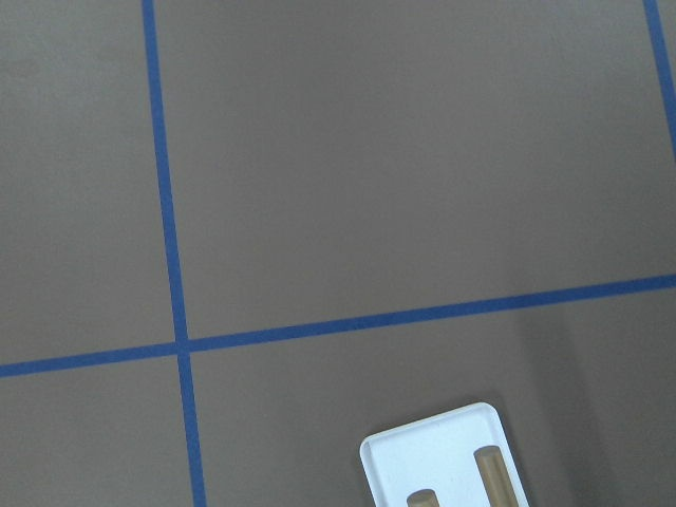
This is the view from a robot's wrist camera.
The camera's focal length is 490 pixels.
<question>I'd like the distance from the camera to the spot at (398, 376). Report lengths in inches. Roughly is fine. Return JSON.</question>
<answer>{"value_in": 15}</answer>
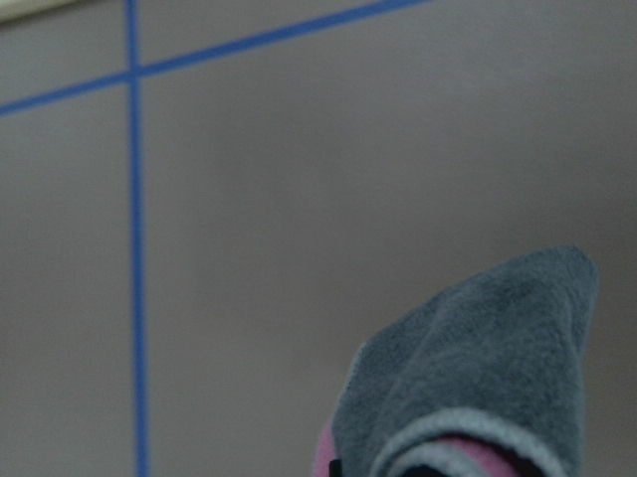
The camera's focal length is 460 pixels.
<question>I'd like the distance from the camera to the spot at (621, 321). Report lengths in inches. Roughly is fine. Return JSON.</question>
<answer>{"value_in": 10}</answer>
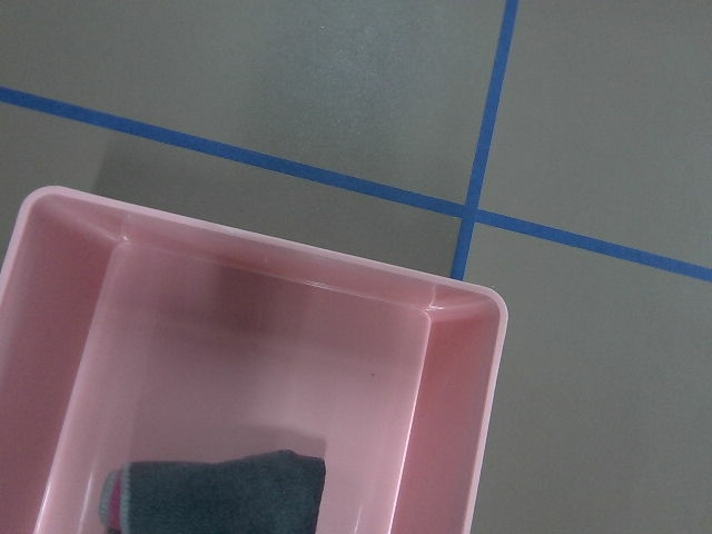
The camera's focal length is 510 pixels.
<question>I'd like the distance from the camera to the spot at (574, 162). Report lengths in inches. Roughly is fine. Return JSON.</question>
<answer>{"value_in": 16}</answer>
